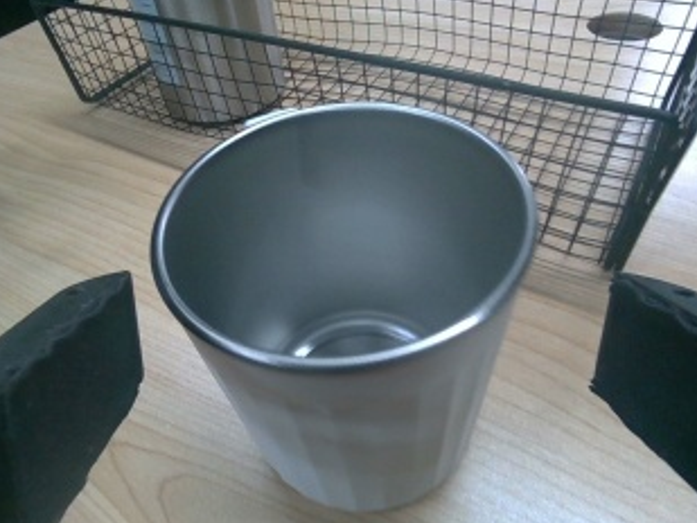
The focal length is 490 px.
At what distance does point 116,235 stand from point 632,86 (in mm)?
326

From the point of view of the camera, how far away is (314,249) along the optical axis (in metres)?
0.172

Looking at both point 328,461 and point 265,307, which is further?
point 265,307

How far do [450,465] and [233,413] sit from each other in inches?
3.32

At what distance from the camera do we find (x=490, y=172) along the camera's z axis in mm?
124

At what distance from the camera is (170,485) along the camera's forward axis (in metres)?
0.172

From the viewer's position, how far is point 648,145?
0.270m

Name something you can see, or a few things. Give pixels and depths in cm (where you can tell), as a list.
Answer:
- basket (637, 183)
- cup (343, 318): 20.0 cm

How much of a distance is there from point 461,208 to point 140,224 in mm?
195

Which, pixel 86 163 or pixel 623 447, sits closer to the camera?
pixel 623 447

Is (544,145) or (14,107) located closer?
(544,145)

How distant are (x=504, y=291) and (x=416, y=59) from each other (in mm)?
317

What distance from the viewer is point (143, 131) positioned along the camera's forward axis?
33.6cm

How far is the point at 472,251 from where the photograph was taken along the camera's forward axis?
148 millimetres

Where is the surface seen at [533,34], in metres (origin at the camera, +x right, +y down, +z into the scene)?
(0.140, -0.172, 0.377)

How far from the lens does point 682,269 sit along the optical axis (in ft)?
0.723

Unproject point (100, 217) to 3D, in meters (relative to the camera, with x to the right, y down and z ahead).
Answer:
(-0.144, -0.026, 0.277)

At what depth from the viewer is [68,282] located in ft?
0.798
